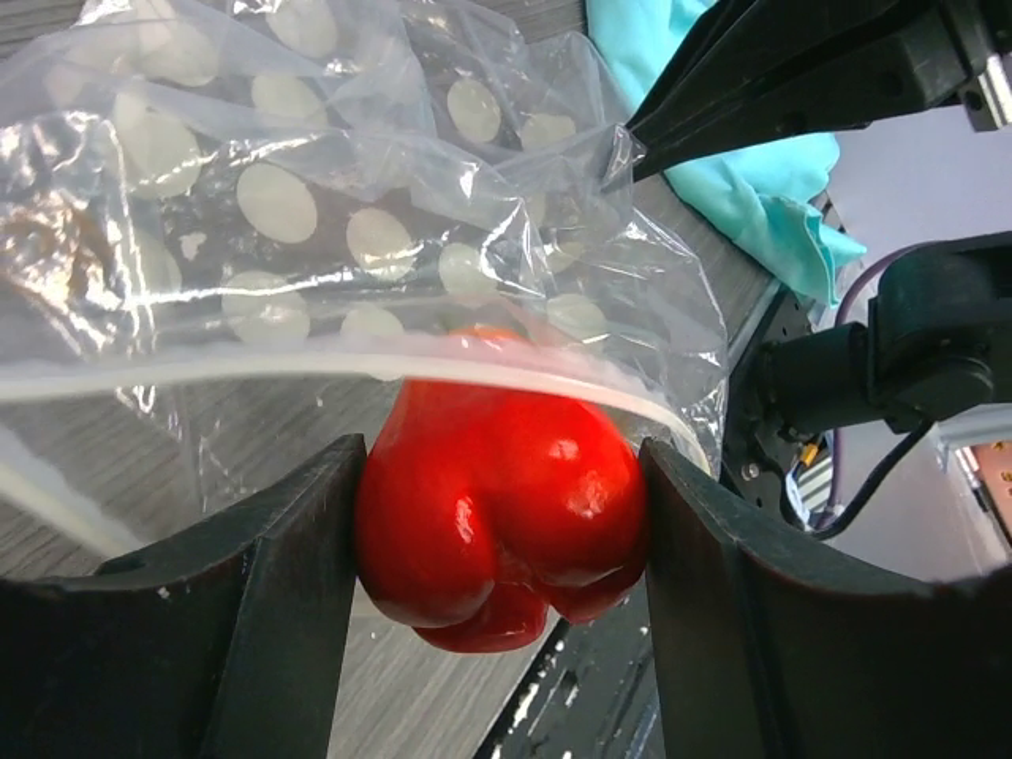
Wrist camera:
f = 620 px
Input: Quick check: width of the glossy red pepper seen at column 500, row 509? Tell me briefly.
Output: The glossy red pepper seen at column 500, row 509: about 2.1 in.
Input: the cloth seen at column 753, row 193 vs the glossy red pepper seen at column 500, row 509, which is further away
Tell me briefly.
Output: The more distant is the cloth.
